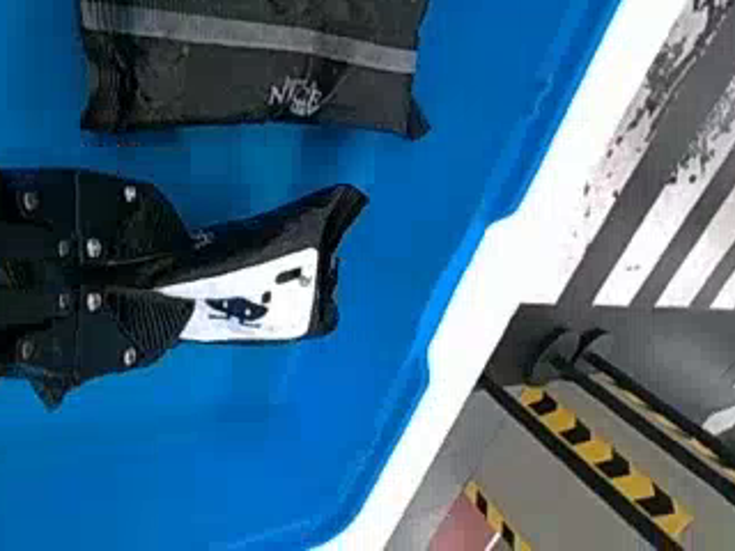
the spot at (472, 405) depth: 221.6 cm
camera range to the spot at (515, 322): 206.1 cm
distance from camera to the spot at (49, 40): 16.6 cm
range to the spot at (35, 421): 22.5 cm
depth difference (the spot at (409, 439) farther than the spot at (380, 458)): 16.4 cm
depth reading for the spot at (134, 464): 24.6 cm
